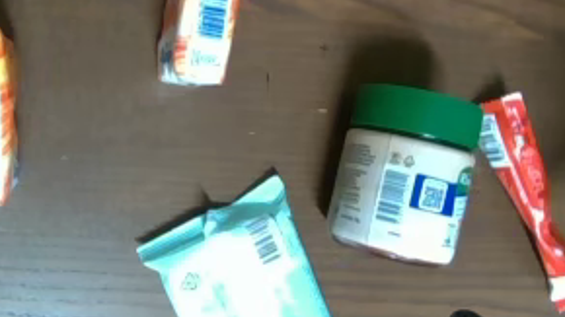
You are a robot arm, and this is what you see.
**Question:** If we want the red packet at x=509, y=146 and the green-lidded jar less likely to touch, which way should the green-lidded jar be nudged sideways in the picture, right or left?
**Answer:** Left

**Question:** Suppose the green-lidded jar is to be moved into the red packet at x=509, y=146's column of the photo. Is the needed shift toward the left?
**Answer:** No

